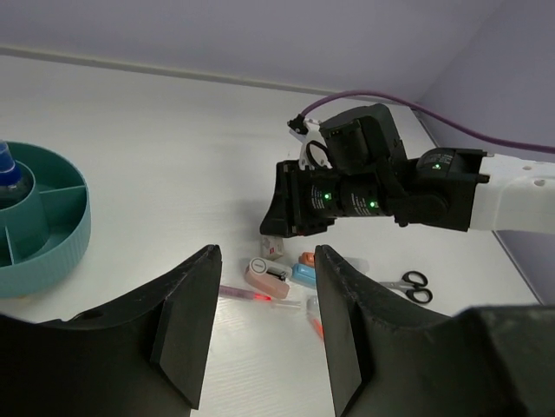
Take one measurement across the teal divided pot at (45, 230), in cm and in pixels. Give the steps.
Physical span ~ 14.6 cm
Opposite edges: (45, 149), (45, 288)
Span in the image = 288 - 149 = 139 px
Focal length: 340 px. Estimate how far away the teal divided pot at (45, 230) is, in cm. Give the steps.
Distance from the camera = focal length * physical span / span in the image = 340 * 14.6 / 139 = 35.7 cm
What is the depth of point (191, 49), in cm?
65.3
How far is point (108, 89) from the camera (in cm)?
56.5
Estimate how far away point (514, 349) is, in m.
0.031
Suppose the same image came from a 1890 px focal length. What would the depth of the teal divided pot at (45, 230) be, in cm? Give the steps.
Distance from the camera = focal length * physical span / span in the image = 1890 * 14.6 / 139 = 198.5 cm
